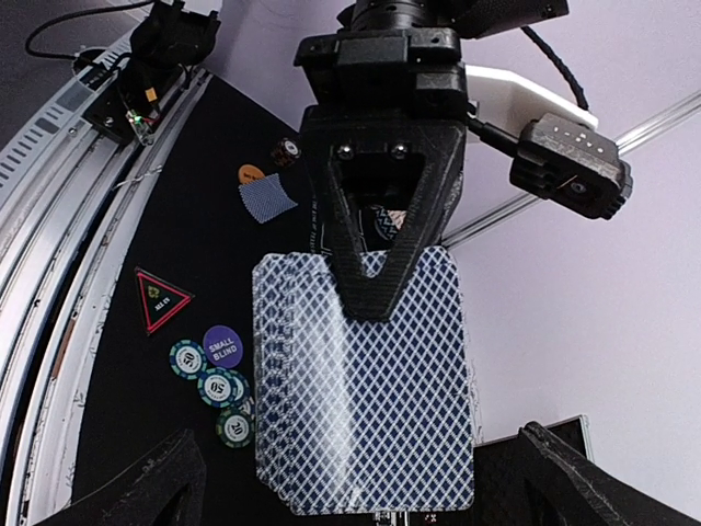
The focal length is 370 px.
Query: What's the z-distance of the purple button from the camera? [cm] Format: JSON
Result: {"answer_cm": 36.5}
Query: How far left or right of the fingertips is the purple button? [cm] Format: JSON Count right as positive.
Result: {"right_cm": -13.5}
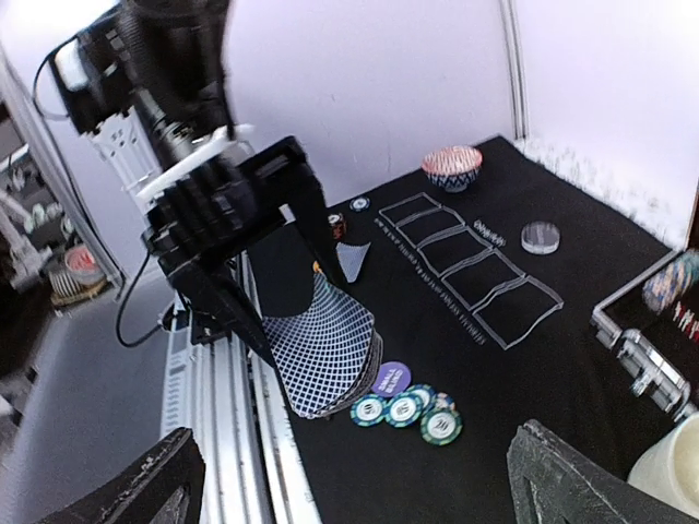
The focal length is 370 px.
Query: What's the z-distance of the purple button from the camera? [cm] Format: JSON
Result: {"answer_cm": 39.5}
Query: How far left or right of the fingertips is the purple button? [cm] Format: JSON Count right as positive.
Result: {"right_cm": 4.4}
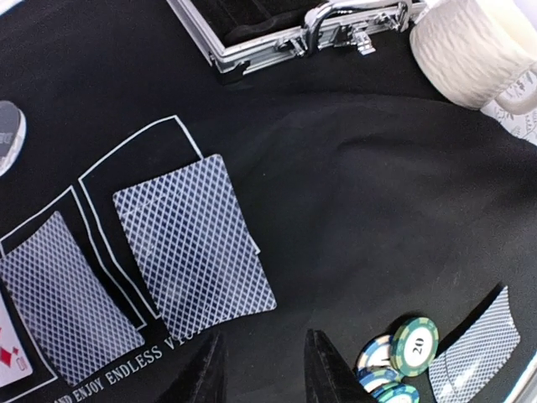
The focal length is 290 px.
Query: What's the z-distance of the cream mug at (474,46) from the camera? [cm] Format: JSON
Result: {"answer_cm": 14.9}
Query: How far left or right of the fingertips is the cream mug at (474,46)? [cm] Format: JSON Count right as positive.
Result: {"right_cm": 15.0}
